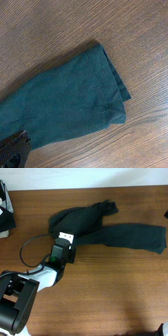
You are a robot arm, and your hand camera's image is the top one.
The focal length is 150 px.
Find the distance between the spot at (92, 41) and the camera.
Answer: 0.249 m
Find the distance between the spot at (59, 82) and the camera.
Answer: 0.263 m
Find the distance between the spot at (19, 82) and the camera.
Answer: 0.299 m
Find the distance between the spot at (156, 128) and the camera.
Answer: 0.250 m
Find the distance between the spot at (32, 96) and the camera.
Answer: 0.277 m
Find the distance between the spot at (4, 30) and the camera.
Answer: 0.284 m
